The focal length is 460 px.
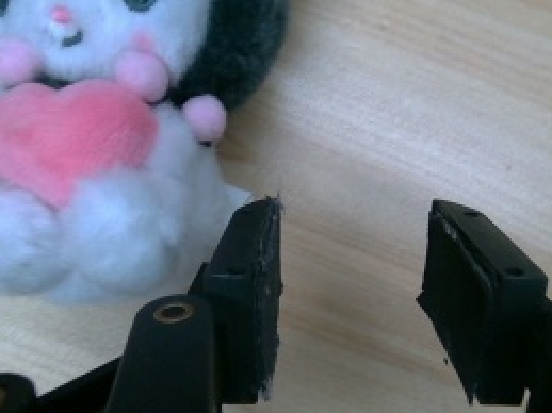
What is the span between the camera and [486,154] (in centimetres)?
14.1

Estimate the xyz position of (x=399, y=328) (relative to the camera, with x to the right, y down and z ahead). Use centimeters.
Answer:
(3.6, 3.6, 13.2)

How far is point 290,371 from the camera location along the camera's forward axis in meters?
0.13

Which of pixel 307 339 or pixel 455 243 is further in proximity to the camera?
pixel 307 339

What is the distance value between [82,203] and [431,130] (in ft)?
0.34

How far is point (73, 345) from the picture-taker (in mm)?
131

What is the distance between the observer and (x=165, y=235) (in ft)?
0.28

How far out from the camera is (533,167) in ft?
0.46

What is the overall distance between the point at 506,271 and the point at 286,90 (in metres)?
0.09

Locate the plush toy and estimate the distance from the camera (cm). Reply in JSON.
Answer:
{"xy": [79, 147], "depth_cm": 8.6}

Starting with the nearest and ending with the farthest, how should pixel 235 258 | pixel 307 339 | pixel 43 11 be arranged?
pixel 235 258
pixel 43 11
pixel 307 339

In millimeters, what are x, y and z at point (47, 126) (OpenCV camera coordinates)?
(-40, -14, 86)

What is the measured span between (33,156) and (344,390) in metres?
0.10

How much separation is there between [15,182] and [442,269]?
0.274 feet

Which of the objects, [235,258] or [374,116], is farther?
[374,116]

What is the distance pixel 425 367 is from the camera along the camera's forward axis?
0.426 ft

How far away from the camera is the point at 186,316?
7.0 cm

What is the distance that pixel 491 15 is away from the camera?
0.488 ft
